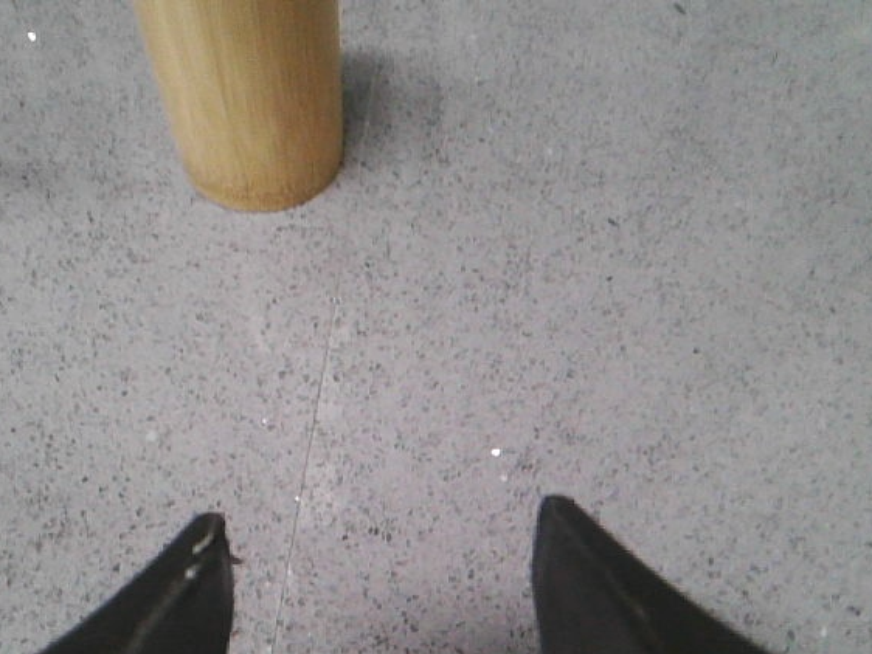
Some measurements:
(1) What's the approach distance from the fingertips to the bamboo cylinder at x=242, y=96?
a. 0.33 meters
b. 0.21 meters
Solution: b
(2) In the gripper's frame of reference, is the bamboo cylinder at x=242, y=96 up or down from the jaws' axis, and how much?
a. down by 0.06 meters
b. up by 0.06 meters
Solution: b
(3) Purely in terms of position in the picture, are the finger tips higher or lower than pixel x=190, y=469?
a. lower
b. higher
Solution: a
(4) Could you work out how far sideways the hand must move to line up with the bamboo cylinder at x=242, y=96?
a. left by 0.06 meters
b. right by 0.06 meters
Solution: a
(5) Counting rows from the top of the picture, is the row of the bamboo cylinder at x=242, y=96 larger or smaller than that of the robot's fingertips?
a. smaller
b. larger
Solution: a
